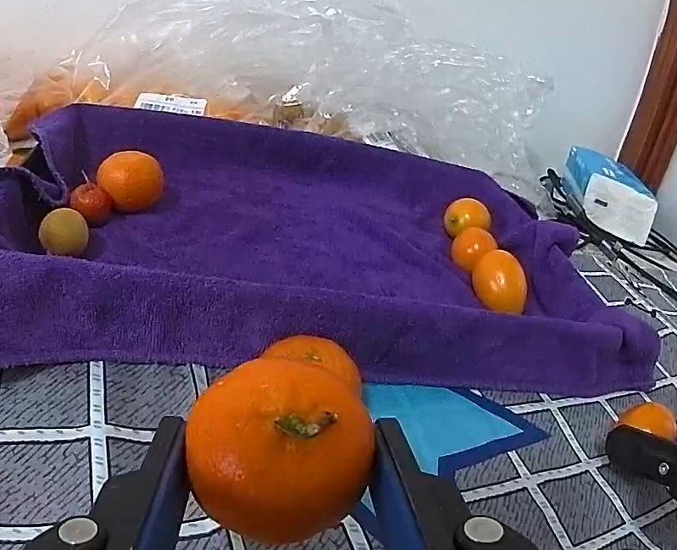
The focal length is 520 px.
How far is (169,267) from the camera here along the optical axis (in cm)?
24.4

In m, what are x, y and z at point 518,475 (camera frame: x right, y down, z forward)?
(0.078, 0.083, 0.199)

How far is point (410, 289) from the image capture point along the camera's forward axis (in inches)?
11.35

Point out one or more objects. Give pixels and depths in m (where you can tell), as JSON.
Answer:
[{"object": "mandarin", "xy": [280, 452], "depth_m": 0.092}, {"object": "purple towel", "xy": [254, 270]}]

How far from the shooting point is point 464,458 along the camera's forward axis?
202mm

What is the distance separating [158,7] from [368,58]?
0.641 feet

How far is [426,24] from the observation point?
0.507 metres

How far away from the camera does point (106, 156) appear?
32.1 cm

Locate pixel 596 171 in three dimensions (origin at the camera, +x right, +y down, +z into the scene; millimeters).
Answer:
(282, -113, 510)

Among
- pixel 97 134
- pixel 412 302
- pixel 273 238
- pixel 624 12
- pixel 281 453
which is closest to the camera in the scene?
pixel 281 453

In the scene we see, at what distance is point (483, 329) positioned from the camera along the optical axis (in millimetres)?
226

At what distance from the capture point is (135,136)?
332 mm

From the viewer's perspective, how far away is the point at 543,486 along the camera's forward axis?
19.7 centimetres

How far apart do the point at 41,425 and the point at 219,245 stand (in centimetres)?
14.3

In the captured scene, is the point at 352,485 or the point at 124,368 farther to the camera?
the point at 124,368

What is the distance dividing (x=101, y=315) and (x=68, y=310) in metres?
0.013

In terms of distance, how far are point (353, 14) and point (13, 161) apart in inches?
13.81

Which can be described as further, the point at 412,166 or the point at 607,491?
the point at 412,166
